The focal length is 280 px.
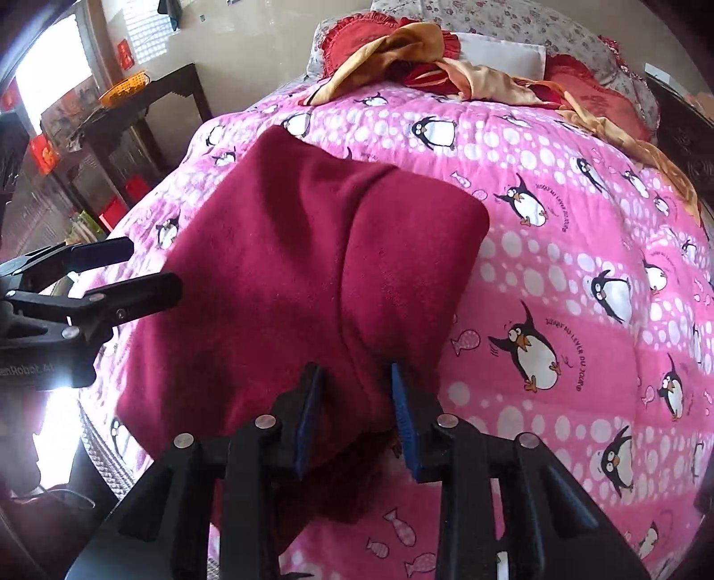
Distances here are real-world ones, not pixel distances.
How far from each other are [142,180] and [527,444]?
1849 mm

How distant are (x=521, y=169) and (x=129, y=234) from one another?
0.483 metres

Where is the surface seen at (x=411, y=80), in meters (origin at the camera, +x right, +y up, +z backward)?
(0.083, 0.342, -0.322)

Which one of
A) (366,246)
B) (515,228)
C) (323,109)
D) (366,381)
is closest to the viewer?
(366,381)

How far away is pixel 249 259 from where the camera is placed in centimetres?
14.3

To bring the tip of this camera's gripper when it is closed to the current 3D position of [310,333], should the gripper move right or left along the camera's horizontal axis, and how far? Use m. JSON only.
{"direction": "left", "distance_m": 0.023}

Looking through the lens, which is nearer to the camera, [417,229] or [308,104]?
[417,229]

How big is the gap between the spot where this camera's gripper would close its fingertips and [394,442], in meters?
0.050

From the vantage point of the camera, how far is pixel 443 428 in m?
0.073

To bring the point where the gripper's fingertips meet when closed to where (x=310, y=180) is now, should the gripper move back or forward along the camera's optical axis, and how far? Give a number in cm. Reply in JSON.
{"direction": "forward", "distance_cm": 4.2}

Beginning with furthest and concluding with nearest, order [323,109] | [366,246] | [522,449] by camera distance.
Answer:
[323,109]
[366,246]
[522,449]

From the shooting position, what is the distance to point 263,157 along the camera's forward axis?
0.573 feet

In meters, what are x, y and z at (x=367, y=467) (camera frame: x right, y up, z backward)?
(0.005, -0.094, -0.134)

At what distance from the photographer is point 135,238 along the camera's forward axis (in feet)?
0.877

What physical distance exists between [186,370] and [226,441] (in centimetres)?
7.0

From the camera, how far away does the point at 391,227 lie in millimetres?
143

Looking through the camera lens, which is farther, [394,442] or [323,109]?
[323,109]

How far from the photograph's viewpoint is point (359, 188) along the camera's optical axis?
0.532ft

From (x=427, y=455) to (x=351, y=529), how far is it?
99 millimetres

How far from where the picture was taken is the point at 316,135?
308 millimetres

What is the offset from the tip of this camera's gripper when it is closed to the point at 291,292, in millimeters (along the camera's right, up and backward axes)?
(-34, 40, -3)

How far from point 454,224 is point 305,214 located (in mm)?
86

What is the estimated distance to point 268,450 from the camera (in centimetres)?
6.7

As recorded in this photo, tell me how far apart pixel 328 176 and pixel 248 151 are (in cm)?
7.5

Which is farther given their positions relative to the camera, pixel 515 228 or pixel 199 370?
pixel 515 228

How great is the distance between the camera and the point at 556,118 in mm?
267

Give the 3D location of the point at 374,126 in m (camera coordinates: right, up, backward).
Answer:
(0.020, 0.207, -0.281)
